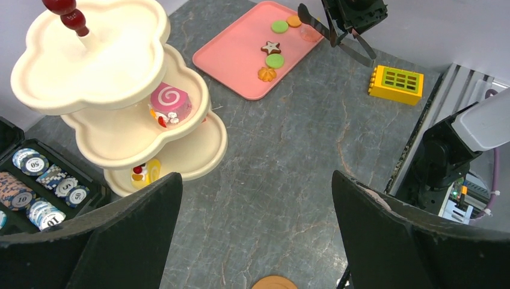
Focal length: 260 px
Prompt: As the camera sees it, are both 'the gripper isn't left of the bottom tier' and 'the bottom tier isn't right of the gripper' true?
Response: yes

Prompt: From the viewpoint of someone looking back toward the camera, is the pink pastry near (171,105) on their right or left?
Response: right

Prompt: If this image were a map with north pointing down, which of the bottom tier or the pink pastry would lie further north?
Response: the bottom tier

Prompt: In a top-to-bottom list of what's in the photo, would the pink pastry be placed ahead of the bottom tier?
Response: yes

Prompt: To set a cup down as far from the pink pastry as possible, which side of the image should it go on, left or right?
Response: right

